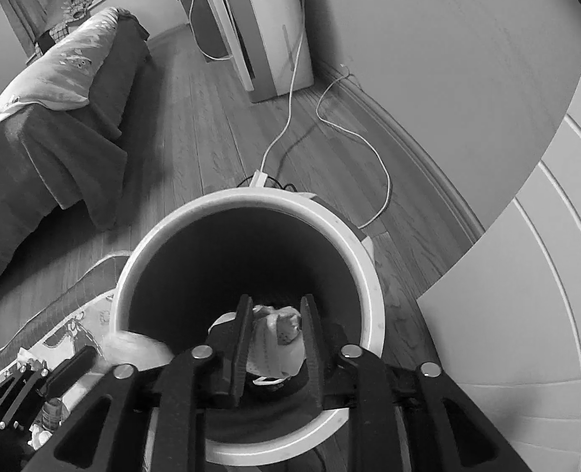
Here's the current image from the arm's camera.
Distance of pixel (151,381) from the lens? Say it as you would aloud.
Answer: seven centimetres
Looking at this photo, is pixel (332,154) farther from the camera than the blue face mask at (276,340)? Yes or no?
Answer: yes
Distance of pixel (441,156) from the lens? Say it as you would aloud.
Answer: forty-four centimetres
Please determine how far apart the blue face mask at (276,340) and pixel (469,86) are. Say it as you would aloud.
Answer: forty-four centimetres
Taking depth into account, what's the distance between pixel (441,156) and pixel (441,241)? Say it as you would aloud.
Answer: seventeen centimetres
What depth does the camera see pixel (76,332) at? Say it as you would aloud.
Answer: twenty-four centimetres
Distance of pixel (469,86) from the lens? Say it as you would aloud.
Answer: twenty-eight centimetres
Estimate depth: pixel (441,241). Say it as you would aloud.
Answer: forty-seven centimetres
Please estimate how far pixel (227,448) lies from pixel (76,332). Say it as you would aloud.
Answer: twenty-six centimetres
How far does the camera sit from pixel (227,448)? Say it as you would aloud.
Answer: fourteen centimetres
